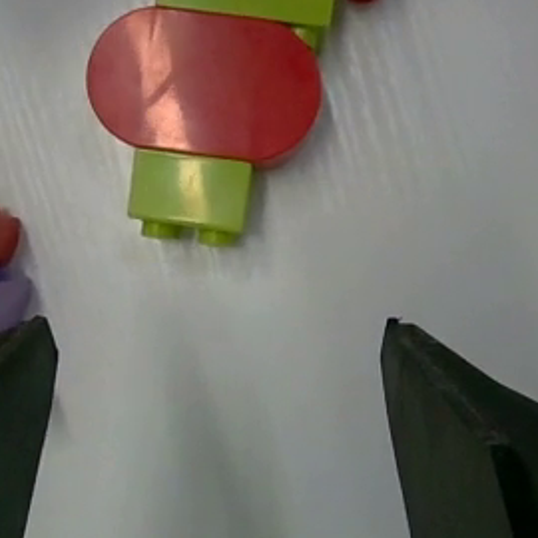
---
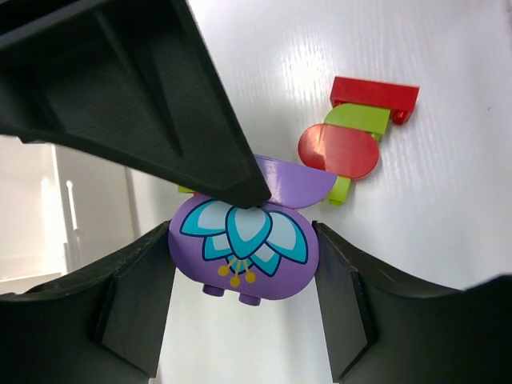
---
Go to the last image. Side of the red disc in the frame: right.
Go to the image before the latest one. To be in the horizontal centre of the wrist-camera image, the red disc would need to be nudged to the right.
